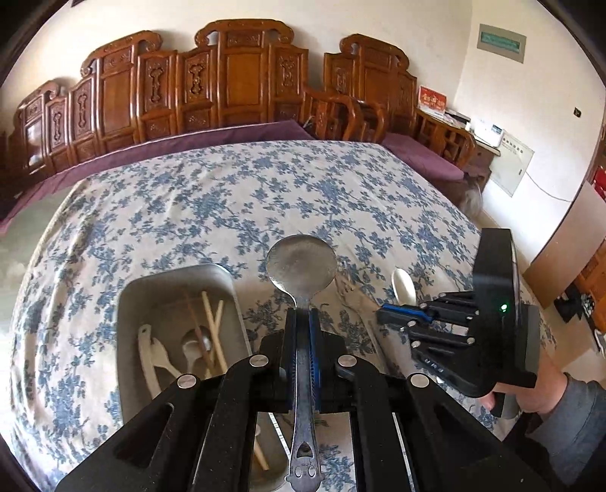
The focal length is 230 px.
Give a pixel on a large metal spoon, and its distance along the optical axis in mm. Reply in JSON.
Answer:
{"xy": [301, 263], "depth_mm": 140}

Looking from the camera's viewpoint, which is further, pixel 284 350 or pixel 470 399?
pixel 470 399

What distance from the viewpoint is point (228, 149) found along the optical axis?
1.782 ft

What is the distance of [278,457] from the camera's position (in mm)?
146

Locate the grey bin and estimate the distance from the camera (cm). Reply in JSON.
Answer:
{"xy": [131, 303], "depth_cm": 18.8}

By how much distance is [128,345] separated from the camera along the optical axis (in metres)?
0.163

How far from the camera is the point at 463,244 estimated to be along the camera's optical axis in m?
0.384

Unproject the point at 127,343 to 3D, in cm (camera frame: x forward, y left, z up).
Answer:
(16.2, 16.5, -8.1)

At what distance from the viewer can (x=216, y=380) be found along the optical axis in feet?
0.243

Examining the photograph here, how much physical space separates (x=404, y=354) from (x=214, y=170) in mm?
481

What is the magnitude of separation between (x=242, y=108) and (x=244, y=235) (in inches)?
40.64

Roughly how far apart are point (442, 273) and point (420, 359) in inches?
7.98

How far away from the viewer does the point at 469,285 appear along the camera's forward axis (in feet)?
1.015

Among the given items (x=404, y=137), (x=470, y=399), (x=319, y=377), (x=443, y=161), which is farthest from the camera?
(x=404, y=137)

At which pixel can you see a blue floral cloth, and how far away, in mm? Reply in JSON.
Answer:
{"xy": [265, 189], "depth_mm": 418}

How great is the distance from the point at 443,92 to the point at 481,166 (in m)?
0.680

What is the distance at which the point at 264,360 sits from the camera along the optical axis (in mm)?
80

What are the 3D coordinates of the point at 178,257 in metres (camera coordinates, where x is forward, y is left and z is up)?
(0.285, 0.168, 0.000)

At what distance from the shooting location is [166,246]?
11.64 inches

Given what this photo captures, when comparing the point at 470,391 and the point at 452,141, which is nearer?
the point at 470,391
